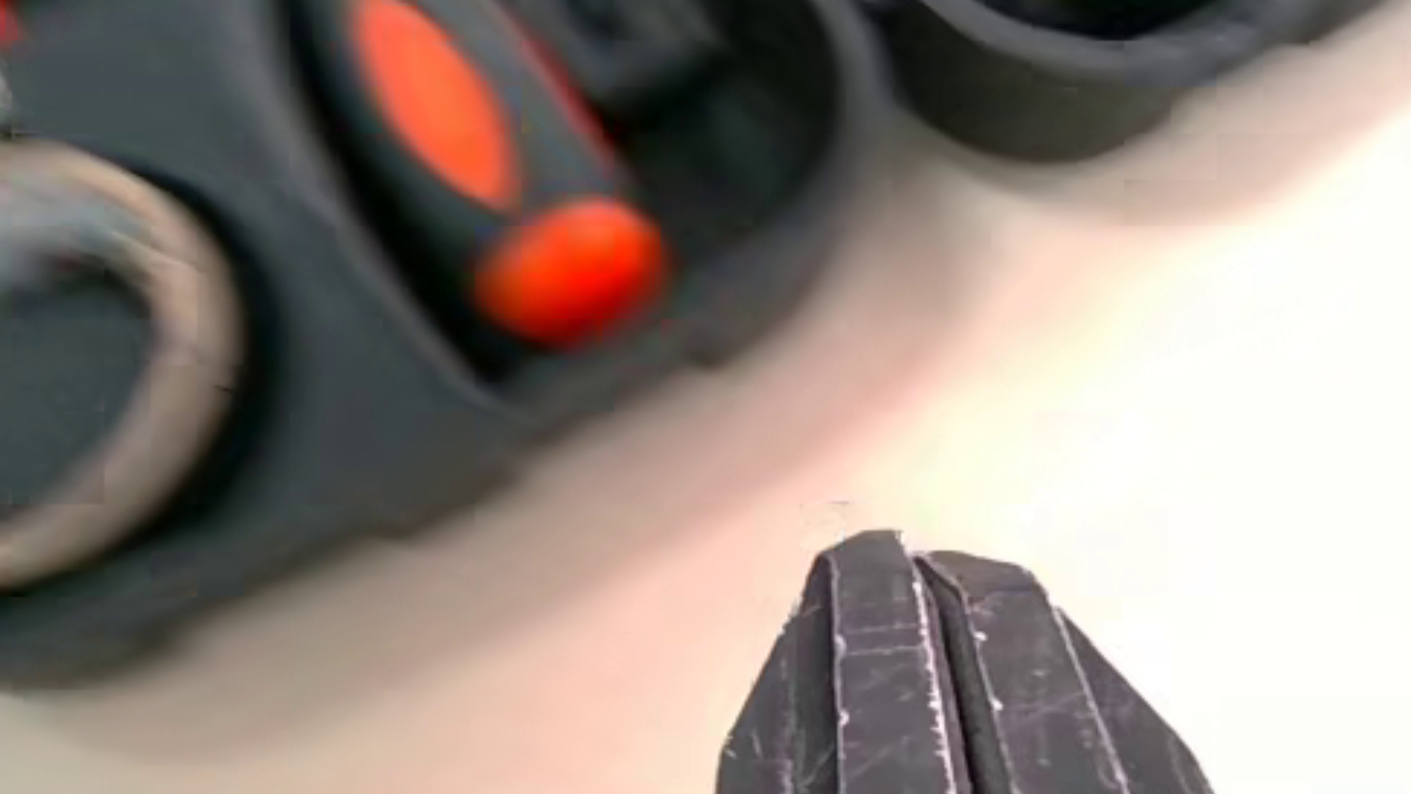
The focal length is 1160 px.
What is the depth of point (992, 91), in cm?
15.3
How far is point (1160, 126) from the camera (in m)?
0.168
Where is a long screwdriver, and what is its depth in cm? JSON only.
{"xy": [488, 157], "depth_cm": 13.9}
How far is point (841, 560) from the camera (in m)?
0.086
